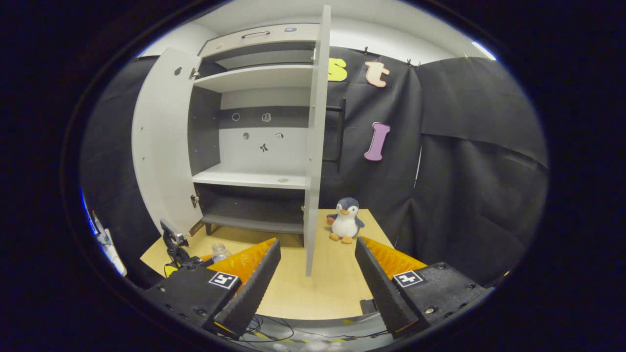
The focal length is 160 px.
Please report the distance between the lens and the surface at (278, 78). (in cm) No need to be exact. About 49 centimetres
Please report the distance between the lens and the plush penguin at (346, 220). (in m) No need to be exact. About 0.72 metres
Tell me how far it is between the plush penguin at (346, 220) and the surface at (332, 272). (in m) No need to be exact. About 0.29 metres
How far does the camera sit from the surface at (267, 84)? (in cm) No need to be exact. About 55 centimetres
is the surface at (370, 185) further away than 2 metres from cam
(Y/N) N
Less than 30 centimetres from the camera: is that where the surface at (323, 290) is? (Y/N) N
